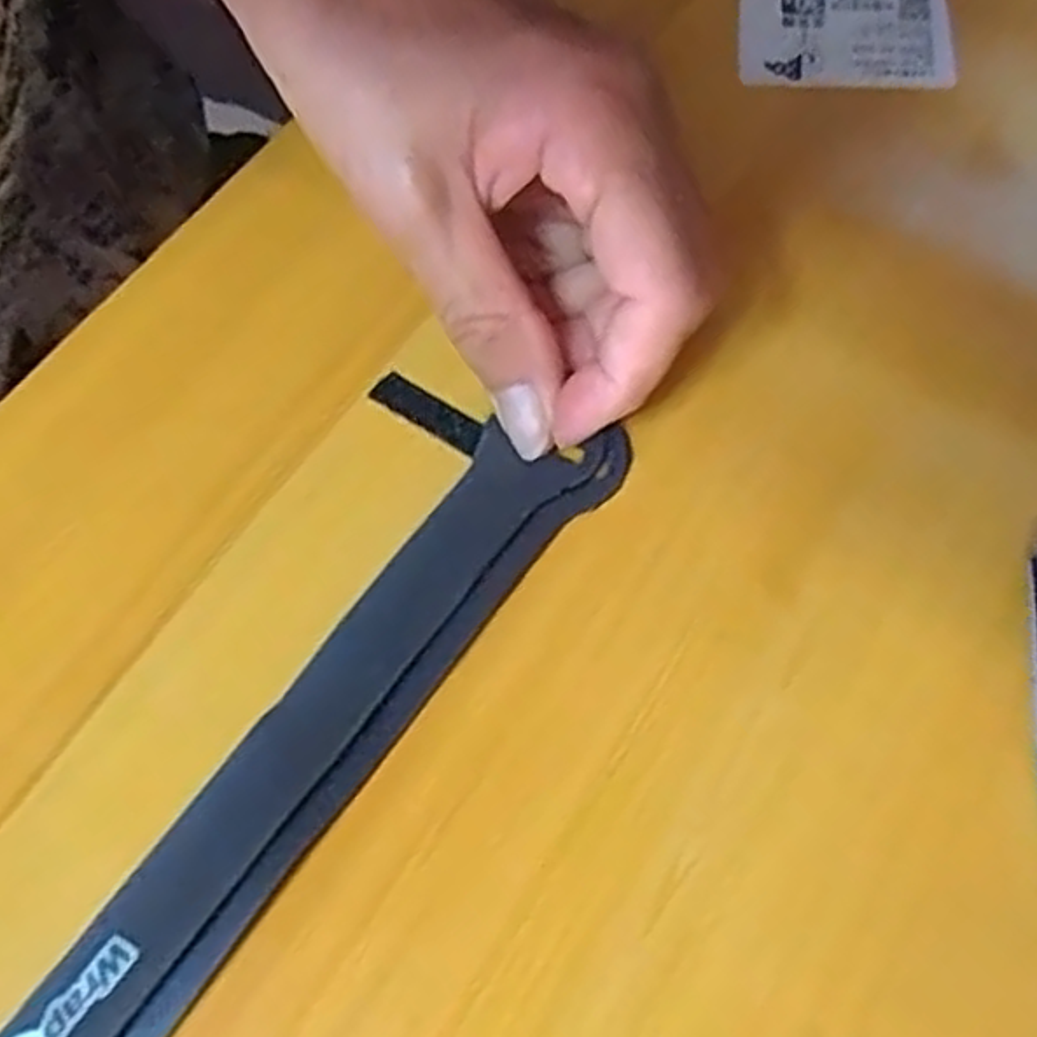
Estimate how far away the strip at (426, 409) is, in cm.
25.5
